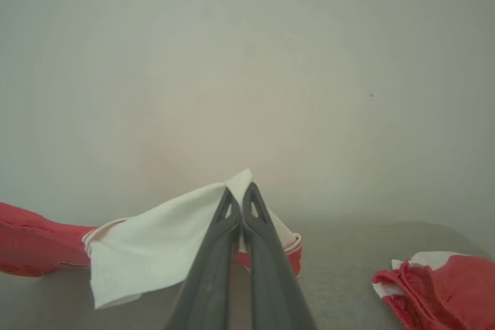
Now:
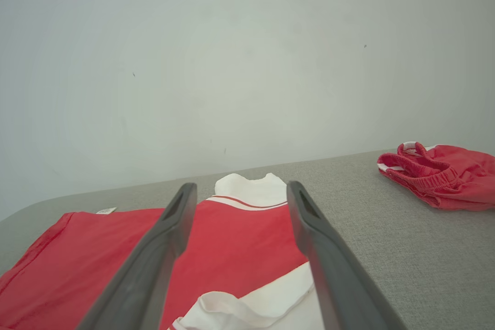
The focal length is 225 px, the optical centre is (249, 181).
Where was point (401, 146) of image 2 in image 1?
[406, 263]
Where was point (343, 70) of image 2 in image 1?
[342, 125]
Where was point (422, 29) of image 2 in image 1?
[440, 85]
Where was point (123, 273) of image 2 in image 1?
on the gripper
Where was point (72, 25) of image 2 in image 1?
[34, 52]
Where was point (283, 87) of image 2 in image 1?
[272, 138]
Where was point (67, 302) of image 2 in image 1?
out of view
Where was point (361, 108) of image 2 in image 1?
[361, 168]
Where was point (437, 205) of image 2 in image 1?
out of view
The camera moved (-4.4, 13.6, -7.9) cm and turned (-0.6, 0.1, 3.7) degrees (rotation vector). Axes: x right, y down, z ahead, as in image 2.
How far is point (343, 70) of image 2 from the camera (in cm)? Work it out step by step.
In image 1: (342, 125)
Lens distortion: small
With the camera's turn undone = (342, 125) rotated by (0.6, -0.1, -3.7) degrees = (338, 117)
Shift in y = 117 - 70 = 47 px
Pixels from centre = 117 - 181 = -64 px
Depth = (focal length × move down - pixels from centre × move ahead) / shift = (225 × 13.6 - (-64) × (-7.9)) / 47 = (3060 - 505.6) / 47 = 2554.4 / 47 = 54.3 cm
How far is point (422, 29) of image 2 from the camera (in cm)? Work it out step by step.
In image 1: (440, 85)
Lens distortion: too large to triangulate
Depth ≈ 48.6 cm
